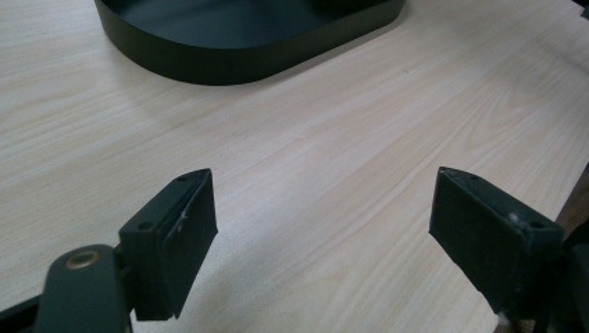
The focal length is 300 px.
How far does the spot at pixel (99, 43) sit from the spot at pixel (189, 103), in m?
Approximately 0.075 m.
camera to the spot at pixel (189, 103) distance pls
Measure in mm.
Approximately 187 mm.
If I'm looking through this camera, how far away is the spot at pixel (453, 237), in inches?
Approximately 3.4 in.
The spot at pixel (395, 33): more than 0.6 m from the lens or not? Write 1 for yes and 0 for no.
0
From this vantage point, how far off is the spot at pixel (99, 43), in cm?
Approximately 19.5 cm.
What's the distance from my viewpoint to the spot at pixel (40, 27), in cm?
Approximately 19.2 cm.
